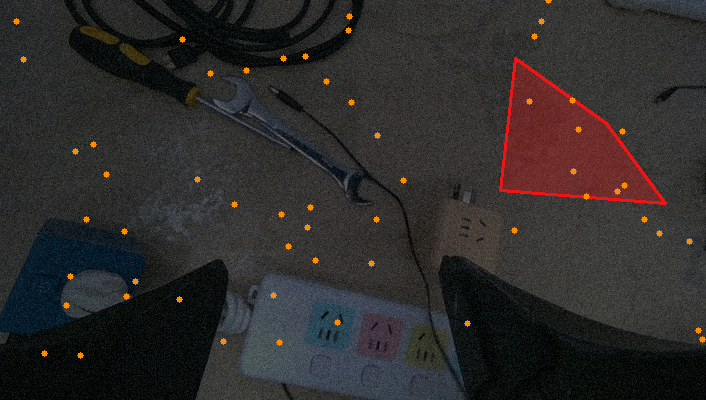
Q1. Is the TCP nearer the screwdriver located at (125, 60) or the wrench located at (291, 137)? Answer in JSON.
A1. {"estimate": "wrench"}

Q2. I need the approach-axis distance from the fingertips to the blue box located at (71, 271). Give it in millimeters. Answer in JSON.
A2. {"estimate_mm": 32}

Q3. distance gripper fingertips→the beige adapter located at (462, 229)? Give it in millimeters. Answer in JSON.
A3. {"estimate_mm": 164}

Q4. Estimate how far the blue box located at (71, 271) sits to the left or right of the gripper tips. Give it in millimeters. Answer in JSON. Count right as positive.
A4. {"right_mm": -166}

